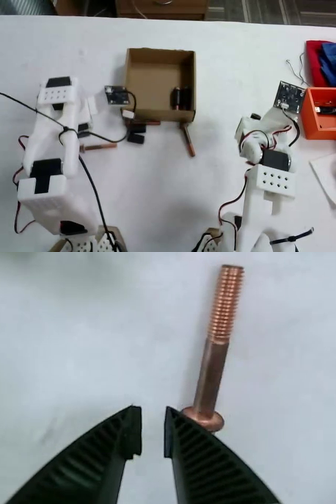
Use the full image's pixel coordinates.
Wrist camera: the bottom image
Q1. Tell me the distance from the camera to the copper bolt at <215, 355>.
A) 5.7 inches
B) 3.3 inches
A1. A

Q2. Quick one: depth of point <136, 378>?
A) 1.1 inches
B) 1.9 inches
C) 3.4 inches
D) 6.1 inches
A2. D

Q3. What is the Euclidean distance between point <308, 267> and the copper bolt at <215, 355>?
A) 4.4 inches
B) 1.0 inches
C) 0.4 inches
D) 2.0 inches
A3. D

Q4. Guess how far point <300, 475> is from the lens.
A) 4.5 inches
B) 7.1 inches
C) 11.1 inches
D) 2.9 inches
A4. B

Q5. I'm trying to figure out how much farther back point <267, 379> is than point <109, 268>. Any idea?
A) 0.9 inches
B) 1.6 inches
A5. A

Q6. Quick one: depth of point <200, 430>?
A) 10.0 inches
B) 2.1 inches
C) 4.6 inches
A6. C

